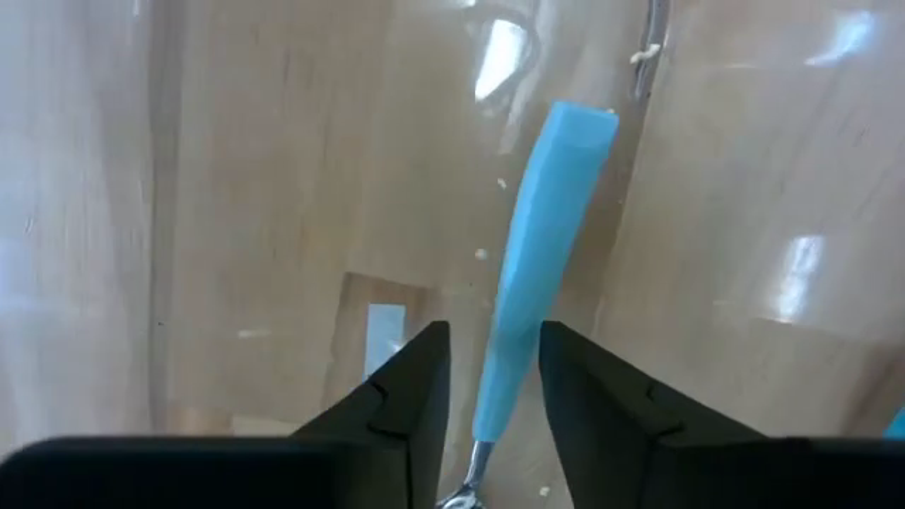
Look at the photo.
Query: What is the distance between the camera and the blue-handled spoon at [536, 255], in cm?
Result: 10.6 cm.
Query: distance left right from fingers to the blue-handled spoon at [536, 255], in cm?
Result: Right by 0.8 cm.
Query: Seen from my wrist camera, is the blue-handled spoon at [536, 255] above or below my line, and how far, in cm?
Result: Up by 2.0 cm.
